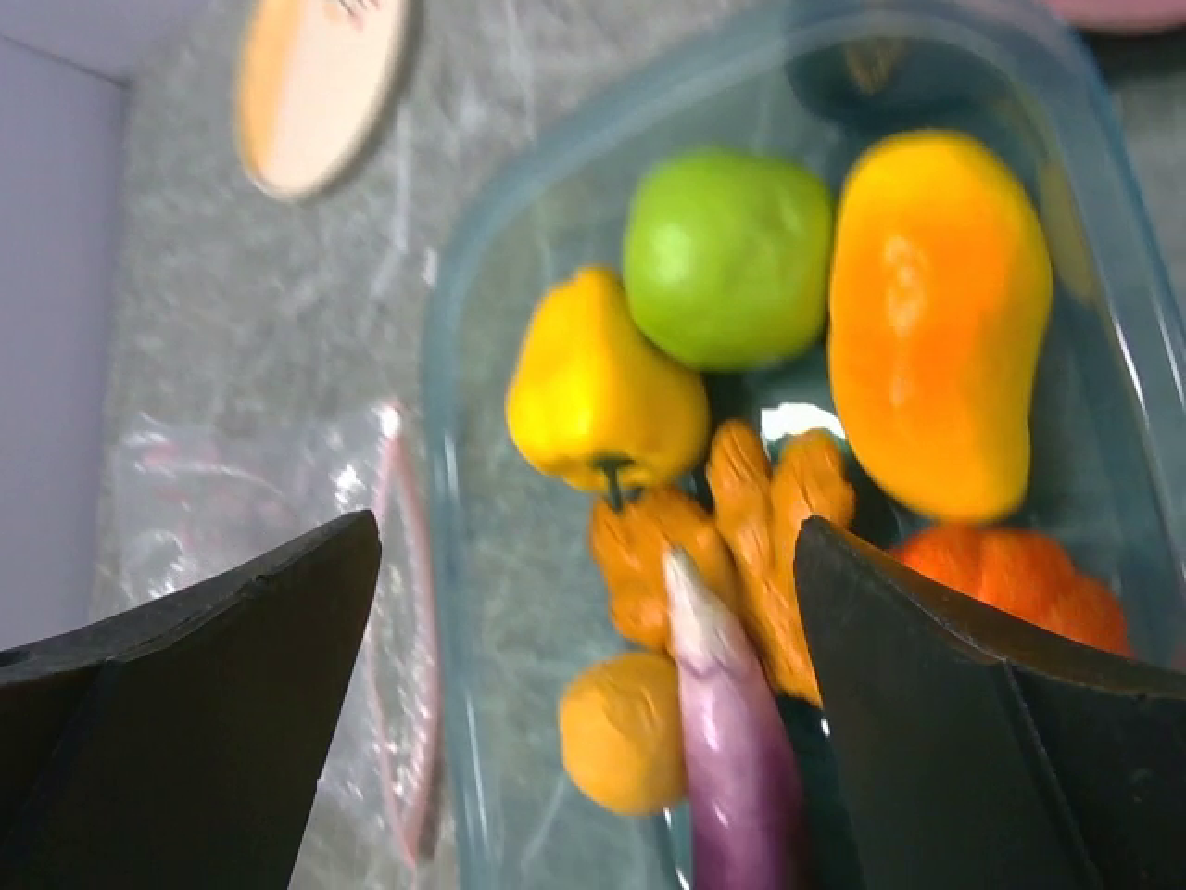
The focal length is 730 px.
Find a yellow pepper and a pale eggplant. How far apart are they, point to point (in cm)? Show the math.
Yellow pepper: at (599, 406), depth ≈ 26.0 cm
Pale eggplant: at (738, 755), depth ≈ 24.0 cm
Gap across the image ≈ 12.5 cm
Depth gap = 26.0 − 24.0 = 2.0 cm
Distance = √(gap across the image² + depth gap²) = √(12.5² + 2.0²) = 12.7 cm
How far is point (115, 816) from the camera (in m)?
0.073
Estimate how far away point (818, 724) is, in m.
0.275
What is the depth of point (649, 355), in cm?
27.1
